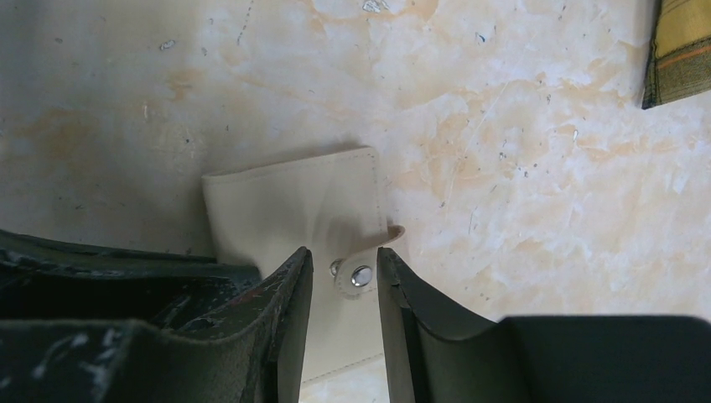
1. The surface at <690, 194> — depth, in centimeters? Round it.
25
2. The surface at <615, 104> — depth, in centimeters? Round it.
21
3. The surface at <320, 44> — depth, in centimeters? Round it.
16
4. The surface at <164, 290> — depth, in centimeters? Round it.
11
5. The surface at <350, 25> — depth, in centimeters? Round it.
16
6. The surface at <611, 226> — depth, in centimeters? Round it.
24
